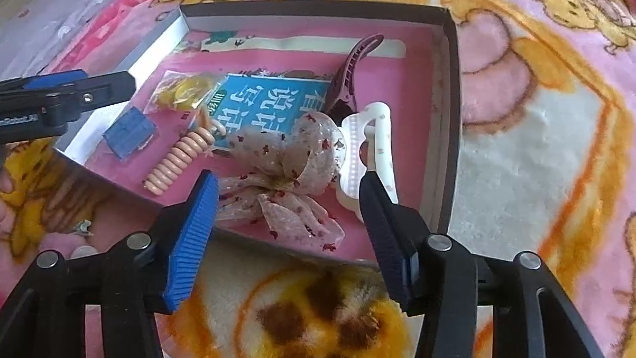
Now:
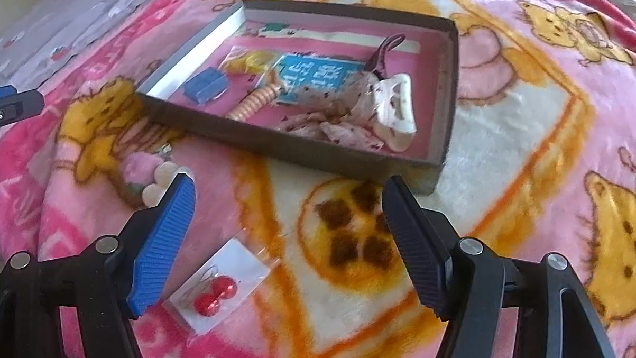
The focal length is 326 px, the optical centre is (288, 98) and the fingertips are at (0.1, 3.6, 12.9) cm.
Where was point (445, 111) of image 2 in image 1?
[443, 149]
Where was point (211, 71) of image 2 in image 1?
[133, 113]
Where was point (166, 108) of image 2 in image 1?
[81, 170]
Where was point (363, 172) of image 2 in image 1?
[320, 269]
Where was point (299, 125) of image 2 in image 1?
[232, 196]
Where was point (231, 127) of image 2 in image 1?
[151, 198]
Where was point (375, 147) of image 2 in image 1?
[329, 247]
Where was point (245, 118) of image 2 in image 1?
[168, 181]
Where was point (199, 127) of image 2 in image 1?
[121, 191]
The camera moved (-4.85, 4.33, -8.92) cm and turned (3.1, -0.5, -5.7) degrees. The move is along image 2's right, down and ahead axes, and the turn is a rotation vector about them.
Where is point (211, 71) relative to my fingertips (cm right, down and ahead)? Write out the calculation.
In image 1: (133, 113)
Lens distortion: too large to triangulate
Depth ≈ 35.0 cm
Right of the camera ≈ -8.5 cm
Down from the camera ≈ -3.0 cm
From the fingertips = (right, down, depth) - fingertips = (-8.5, -3.0, 35.0) - (0.1, 3.6, 12.9) = (-8.6, -6.6, 22.1) cm
Between the fingers? no
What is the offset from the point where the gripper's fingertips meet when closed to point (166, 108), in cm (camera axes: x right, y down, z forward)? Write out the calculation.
In image 1: (81, 170)
Lens distortion: too large to triangulate
Depth ≈ 30.6 cm
Right of the camera ≈ -12.1 cm
Down from the camera ≈ 1.0 cm
From the fingertips = (right, down, depth) - fingertips = (-12.1, 1.0, 30.6) - (0.1, 3.6, 12.9) = (-12.2, -2.6, 17.7) cm
Between the fingers? no
